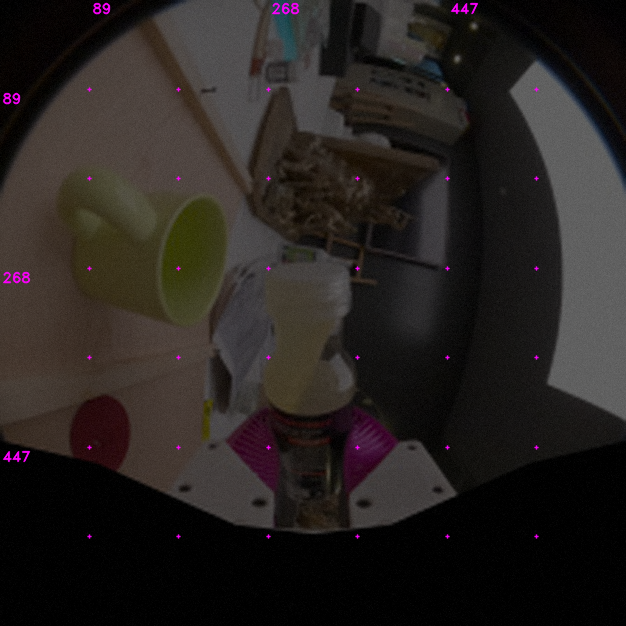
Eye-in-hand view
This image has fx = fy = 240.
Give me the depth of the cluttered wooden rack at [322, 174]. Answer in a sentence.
That's 422mm.

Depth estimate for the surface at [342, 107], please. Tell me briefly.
Depth: 2005mm.

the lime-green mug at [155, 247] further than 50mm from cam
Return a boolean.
True

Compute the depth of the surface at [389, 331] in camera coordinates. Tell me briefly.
Approximately 2456mm.

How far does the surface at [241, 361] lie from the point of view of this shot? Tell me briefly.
Looks like 517mm.

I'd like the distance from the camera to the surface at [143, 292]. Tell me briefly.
Around 94mm.

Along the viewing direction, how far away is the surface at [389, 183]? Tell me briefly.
606mm.

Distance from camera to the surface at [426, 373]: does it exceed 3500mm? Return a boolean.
False

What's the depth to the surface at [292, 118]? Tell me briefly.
411mm, roughly.

